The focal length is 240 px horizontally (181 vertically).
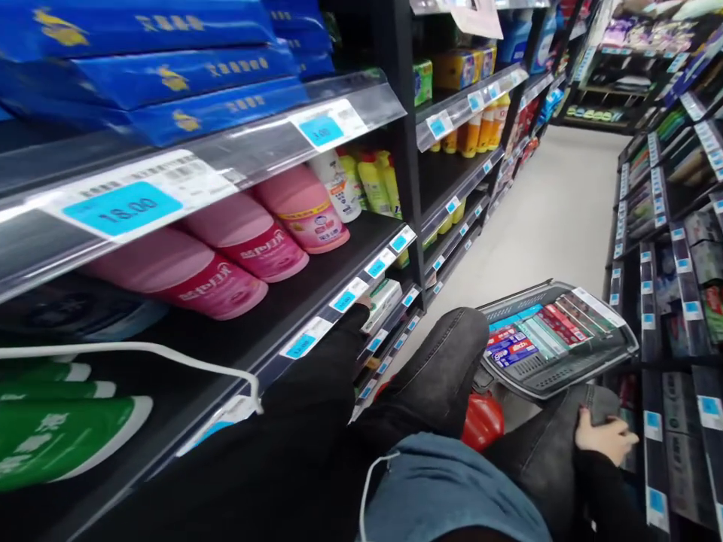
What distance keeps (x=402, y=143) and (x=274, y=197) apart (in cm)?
20.7

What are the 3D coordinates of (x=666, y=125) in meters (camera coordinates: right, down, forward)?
(1.836, -1.215, 0.968)

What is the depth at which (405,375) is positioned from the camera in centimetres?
49.4

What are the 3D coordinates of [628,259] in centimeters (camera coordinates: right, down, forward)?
(136.9, -7.6, 90.2)

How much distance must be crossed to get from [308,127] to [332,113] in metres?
0.04

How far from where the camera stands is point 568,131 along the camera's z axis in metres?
1.93

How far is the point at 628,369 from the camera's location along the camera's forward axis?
2.077 ft

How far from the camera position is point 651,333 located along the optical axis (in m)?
0.58

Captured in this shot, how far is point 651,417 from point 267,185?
3.757 feet

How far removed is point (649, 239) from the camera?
0.78 m

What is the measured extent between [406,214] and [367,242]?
0.12m

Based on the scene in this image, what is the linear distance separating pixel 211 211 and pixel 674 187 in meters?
1.91

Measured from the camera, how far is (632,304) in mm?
757

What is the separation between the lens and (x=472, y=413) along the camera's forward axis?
505 mm

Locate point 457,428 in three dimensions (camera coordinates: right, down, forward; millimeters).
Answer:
(169, 378, 411)

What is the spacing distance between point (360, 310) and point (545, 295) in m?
0.73

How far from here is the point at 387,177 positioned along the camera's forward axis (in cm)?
46.8

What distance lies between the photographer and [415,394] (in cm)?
43.6
